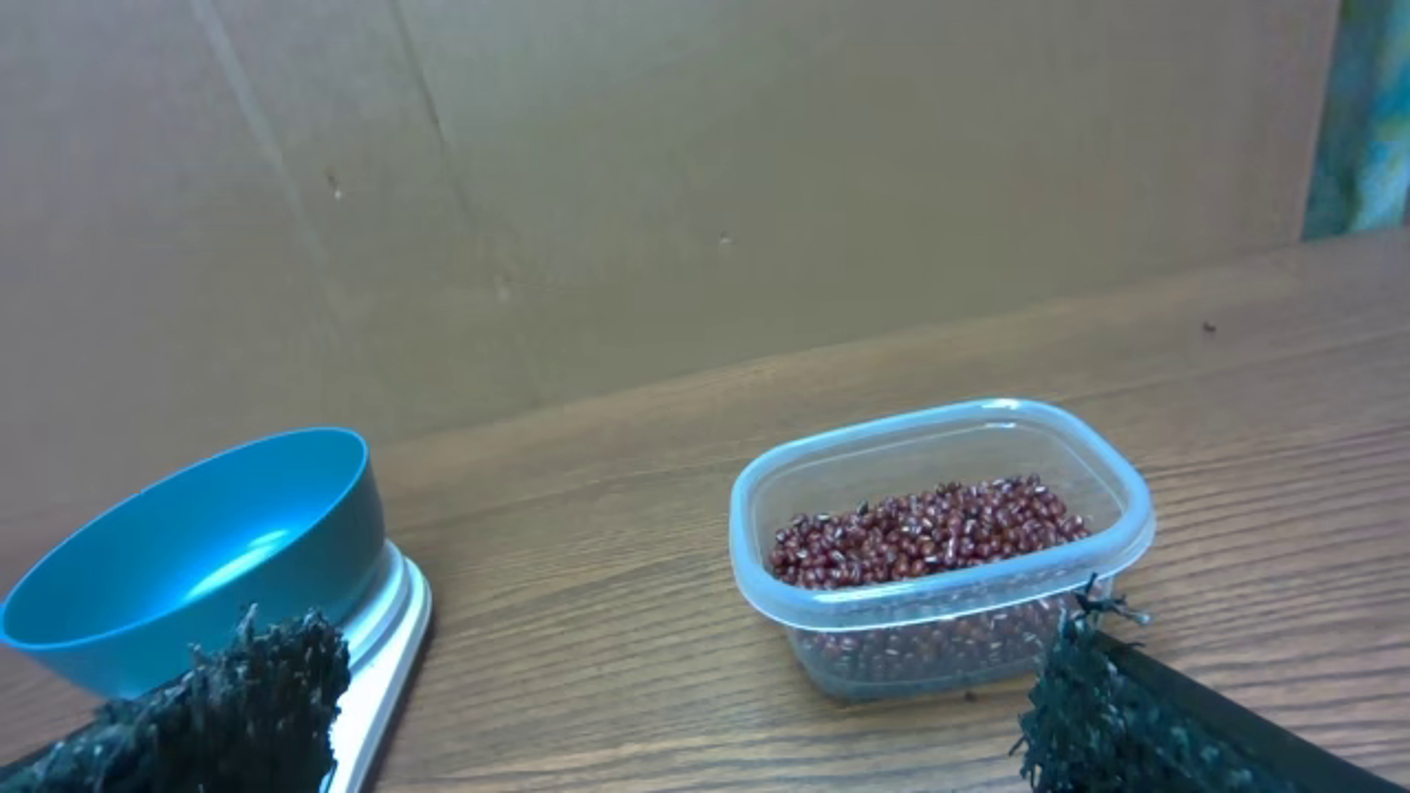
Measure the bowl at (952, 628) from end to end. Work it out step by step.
Physical size ≈ 15.1 cm
Endpoints: (741, 588), (1152, 506)
Size in pixels = √((1152 - 741)² + (588 - 506)²) = 419 px
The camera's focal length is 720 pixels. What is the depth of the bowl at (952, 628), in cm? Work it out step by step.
Distance from the camera = focal length · physical size / size in pixels = 720 · 15.1 / 419 = 25.9 cm
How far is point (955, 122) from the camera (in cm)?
54.5
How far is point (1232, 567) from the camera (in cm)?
31.2
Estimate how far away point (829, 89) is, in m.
0.535
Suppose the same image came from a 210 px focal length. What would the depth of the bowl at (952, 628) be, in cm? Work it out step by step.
Distance from the camera = focal length · physical size / size in pixels = 210 · 15.1 / 419 = 7.6 cm
